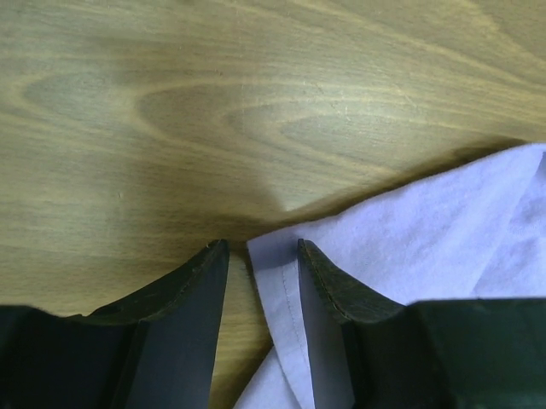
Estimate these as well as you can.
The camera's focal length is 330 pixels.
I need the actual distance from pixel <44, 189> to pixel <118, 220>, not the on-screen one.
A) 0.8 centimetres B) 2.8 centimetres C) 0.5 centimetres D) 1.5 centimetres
B
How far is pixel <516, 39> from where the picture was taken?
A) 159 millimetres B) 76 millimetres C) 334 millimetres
A
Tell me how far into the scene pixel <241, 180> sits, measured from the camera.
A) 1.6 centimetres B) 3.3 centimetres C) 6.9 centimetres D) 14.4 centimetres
D
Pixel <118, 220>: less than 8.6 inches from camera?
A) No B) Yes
B
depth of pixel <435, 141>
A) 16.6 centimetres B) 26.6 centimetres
A
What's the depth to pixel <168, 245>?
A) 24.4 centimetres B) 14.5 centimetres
B
